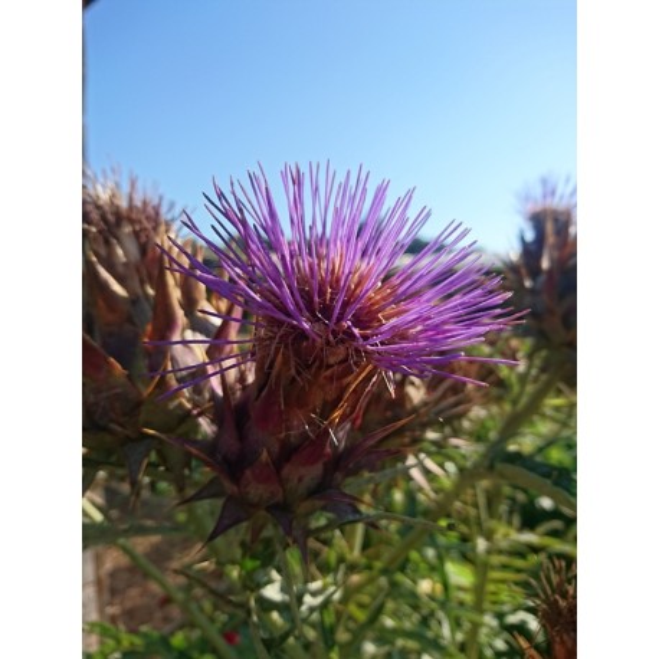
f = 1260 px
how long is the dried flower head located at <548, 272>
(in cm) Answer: 6.4 cm.
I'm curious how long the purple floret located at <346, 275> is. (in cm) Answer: 7.6 cm.
